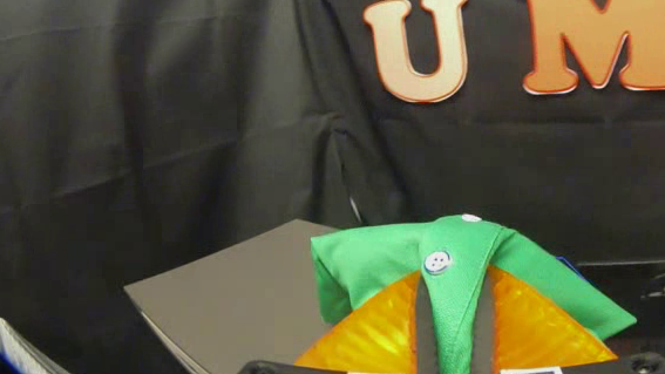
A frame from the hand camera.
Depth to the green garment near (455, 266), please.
Approximately 0.136 m.
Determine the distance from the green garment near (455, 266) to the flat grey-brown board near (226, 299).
Around 0.389 m, point to point.
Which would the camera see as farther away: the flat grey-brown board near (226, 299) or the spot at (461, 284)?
I think the flat grey-brown board near (226, 299).
